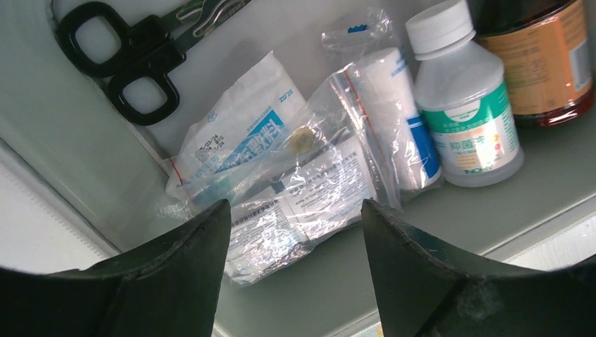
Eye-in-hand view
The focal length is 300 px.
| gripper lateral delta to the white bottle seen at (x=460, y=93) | Right by 8.3cm. |
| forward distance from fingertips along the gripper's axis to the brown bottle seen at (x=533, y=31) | 6.1cm. |
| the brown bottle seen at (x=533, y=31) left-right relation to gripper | Right. |
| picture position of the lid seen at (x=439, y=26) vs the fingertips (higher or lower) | Higher. |
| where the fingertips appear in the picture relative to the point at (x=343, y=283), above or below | Above. |
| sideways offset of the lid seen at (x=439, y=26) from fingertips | Right by 6.9cm. |
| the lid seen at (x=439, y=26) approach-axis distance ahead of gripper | 6.3cm. |
